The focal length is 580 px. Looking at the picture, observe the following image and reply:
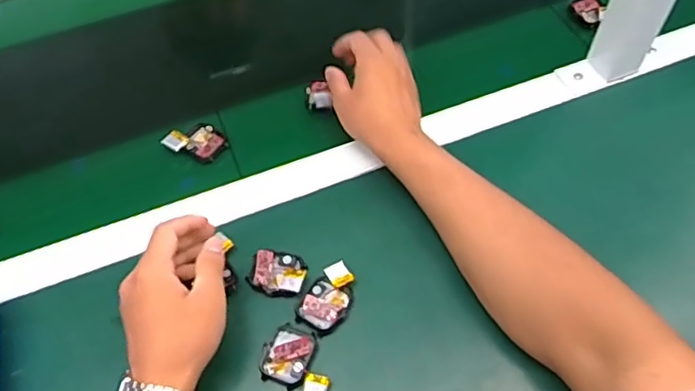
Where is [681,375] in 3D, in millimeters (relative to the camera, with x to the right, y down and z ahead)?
(205, 111, 358)

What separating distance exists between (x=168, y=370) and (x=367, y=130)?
0.258 metres

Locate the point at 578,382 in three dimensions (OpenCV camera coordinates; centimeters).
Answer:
(16.2, 13.2, 41.0)

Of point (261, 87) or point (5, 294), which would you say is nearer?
point (5, 294)

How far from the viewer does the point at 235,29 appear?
1223mm

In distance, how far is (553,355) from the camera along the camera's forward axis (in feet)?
1.389

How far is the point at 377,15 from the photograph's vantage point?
111.7 cm

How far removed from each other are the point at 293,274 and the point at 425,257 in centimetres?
11.3

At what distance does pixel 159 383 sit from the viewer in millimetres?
397

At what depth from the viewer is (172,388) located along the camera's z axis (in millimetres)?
398

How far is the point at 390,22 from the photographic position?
1.091 m

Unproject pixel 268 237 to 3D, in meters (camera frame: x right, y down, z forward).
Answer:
(-0.071, 0.037, 0.520)

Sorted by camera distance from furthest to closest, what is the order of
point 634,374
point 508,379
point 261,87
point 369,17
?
point 261,87 > point 369,17 > point 508,379 > point 634,374

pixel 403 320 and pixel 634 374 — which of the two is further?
pixel 403 320

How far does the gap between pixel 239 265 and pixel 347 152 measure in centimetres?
14.6

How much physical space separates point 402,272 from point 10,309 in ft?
1.077

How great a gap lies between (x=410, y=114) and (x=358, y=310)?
0.593 ft

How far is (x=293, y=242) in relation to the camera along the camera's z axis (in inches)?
20.34

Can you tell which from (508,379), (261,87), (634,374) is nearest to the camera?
(634,374)

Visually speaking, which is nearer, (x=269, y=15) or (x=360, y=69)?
(x=360, y=69)

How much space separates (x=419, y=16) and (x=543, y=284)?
69.9 cm

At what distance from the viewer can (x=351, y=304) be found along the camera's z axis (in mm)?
484

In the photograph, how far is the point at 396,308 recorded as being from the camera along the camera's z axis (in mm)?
481
